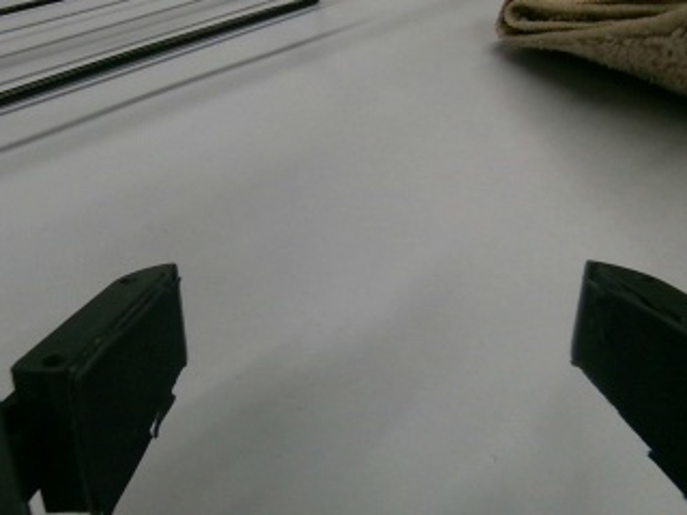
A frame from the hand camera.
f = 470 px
The spot at (318, 342) or the spot at (653, 374), farther from camera? -> spot at (318, 342)
Which has more distance from the camera: the spot at (136, 299) or the spot at (615, 20)? -> spot at (615, 20)
What distance separates the spot at (625, 61) from the spot at (681, 198)? Give it in centimetres. Roughly is fine. Leave out the unit. -> 7
Give me the depth of the spot at (449, 288). Give it in centimetres. Roughly is fine. Leave out the unit. -> 15
